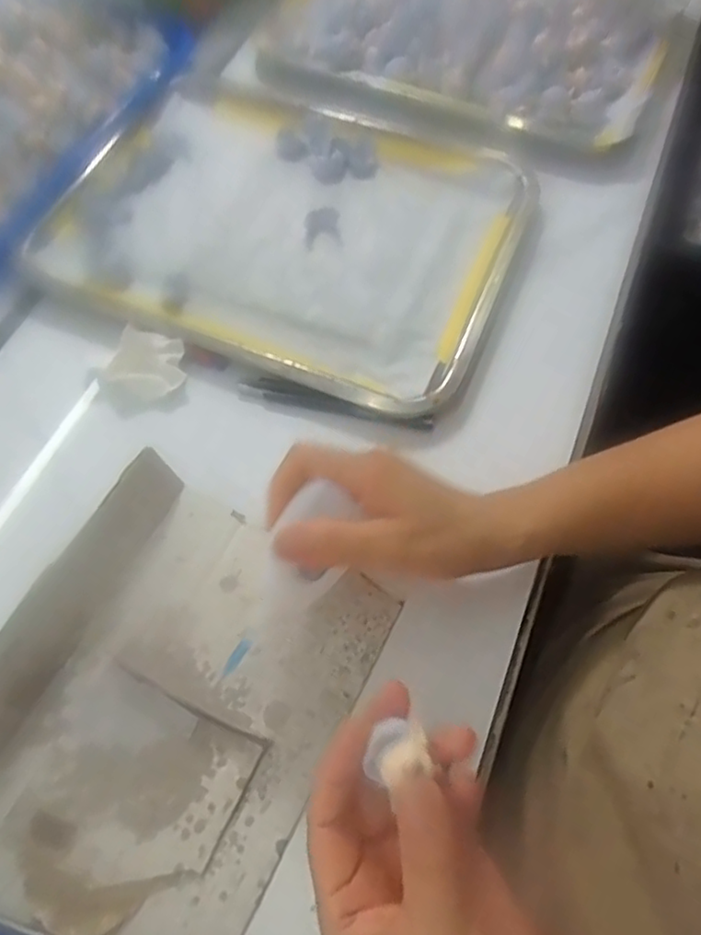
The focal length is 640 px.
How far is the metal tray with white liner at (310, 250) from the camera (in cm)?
50.2
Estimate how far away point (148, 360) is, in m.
0.43
